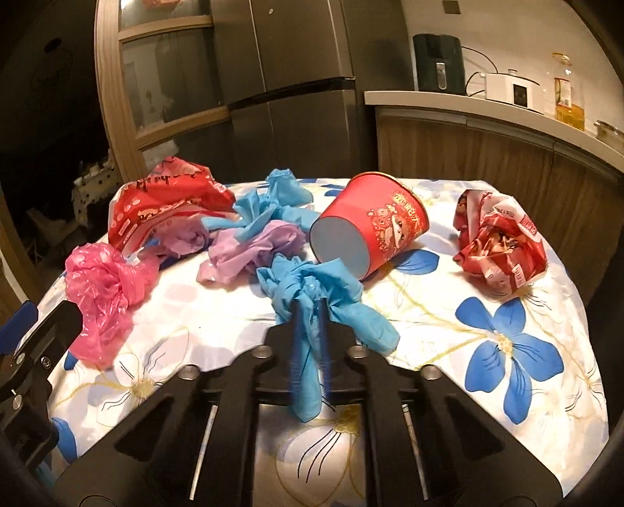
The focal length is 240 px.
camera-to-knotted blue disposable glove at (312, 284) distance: 13 centimetres.
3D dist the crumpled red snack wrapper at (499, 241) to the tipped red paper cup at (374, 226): 11 centimetres.
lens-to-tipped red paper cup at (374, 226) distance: 15 centimetres.
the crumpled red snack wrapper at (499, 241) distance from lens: 14 centimetres.
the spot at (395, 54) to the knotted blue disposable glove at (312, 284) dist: 114 centimetres.
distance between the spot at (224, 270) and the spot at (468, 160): 74 centimetres.
